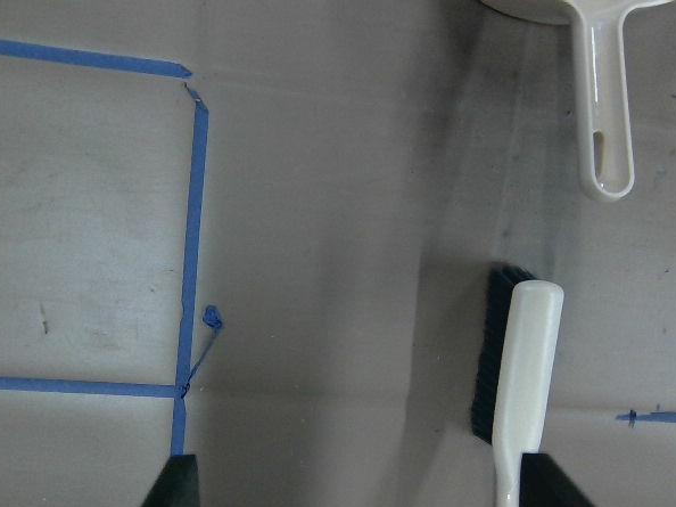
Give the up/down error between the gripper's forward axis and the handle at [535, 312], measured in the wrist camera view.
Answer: Jog 0.008 m up.
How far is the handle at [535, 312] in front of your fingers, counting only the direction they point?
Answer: Approx. 0.218 m.
